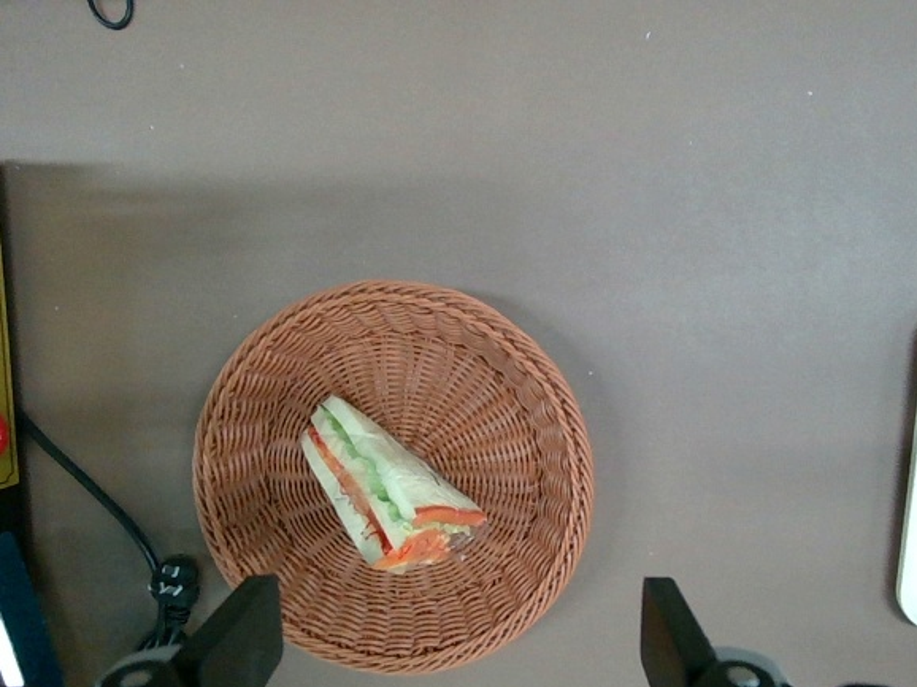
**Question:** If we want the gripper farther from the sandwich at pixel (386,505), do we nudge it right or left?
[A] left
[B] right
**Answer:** B

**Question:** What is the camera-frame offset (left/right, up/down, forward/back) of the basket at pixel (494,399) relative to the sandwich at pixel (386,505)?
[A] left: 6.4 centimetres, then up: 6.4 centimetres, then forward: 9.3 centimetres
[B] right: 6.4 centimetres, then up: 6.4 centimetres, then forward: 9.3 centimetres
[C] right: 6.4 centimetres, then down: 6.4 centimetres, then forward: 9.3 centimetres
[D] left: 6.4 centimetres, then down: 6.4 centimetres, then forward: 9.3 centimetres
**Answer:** B

